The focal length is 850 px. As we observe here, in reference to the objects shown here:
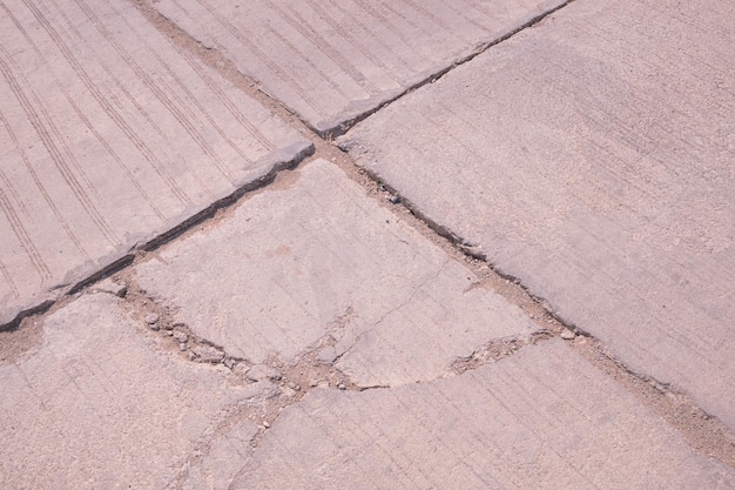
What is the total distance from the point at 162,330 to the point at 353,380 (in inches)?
18.7

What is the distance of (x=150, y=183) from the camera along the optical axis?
2.29 metres

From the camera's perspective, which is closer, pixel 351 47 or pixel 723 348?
pixel 723 348

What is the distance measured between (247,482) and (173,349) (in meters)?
0.39

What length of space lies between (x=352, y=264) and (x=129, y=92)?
0.94 meters

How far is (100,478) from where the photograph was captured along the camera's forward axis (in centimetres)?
176

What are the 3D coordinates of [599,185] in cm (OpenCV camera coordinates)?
(62, -16, 226)

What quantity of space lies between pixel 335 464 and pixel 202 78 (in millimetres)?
1337

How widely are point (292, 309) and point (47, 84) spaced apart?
1165mm

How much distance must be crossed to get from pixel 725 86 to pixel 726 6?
0.43 m

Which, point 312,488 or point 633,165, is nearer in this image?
point 312,488

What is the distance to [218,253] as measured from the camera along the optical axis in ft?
7.05

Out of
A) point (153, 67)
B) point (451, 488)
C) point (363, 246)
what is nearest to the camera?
point (451, 488)

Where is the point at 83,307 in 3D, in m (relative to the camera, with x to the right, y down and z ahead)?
(-0.68, 0.15, 2.05)

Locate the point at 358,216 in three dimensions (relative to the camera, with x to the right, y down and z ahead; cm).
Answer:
(-2, -7, 223)

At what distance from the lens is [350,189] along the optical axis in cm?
229

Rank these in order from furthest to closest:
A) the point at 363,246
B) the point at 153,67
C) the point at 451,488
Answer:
the point at 153,67 > the point at 363,246 > the point at 451,488

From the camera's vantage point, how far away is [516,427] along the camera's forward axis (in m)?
1.81

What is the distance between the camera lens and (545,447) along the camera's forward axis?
1781mm

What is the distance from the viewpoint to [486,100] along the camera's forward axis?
2.50 metres

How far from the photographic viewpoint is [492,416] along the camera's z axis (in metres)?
1.83

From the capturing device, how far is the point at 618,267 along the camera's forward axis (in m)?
2.08

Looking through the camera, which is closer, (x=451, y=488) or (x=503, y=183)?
(x=451, y=488)
